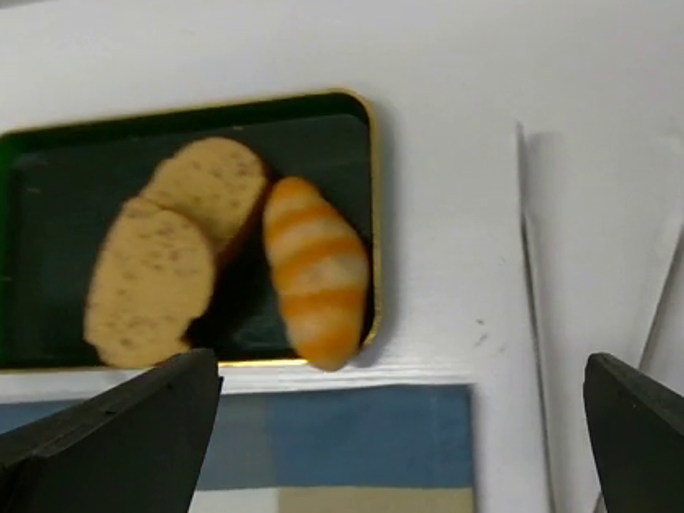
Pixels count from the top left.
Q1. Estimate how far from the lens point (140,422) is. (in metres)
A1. Approximately 0.116 m

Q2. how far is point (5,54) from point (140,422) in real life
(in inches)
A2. Approximately 21.2 in

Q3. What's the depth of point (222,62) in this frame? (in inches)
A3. Approximately 19.5 in

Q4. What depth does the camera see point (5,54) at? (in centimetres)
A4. Approximately 56.1 cm

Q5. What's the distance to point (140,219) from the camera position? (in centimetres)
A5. Approximately 43.1 cm

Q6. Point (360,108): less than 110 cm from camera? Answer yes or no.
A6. Yes

